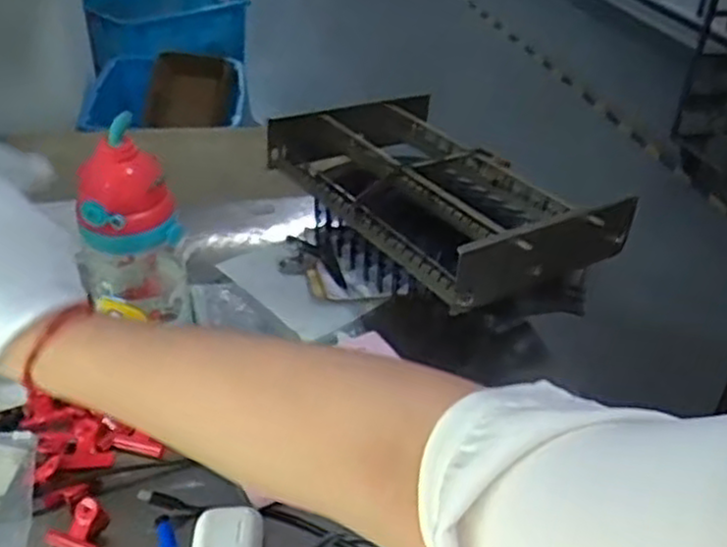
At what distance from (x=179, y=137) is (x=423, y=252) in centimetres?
103.7

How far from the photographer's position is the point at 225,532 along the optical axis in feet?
1.618

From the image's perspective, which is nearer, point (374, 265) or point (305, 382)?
point (305, 382)

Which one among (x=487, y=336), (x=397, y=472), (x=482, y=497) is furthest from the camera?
(x=487, y=336)

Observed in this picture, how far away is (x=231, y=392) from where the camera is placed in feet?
1.279

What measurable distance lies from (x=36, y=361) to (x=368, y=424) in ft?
0.624

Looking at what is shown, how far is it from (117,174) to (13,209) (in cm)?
10.7

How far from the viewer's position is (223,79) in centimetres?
265.5

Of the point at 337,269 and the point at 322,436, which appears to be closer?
the point at 322,436

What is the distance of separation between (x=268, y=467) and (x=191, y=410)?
2.04 inches

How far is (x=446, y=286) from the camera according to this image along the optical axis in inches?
23.85

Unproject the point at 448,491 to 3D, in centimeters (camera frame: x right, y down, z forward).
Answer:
(3.4, 8.7, 29.6)

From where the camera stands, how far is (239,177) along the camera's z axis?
1585 mm

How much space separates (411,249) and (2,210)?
325mm

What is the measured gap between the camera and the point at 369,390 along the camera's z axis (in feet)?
1.191

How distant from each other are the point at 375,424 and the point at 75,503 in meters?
0.279

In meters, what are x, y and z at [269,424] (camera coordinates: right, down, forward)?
(-0.048, 0.077, 0.380)

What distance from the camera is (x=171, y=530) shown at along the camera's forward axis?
1.674ft

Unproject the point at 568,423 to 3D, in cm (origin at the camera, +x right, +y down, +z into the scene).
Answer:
(8.3, 6.1, 29.8)

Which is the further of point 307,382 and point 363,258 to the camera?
point 363,258

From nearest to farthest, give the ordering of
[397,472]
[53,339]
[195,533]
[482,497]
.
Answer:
[482,497] < [397,472] < [53,339] < [195,533]

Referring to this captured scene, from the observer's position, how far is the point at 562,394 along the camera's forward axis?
345 mm

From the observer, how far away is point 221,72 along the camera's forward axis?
2.633 meters
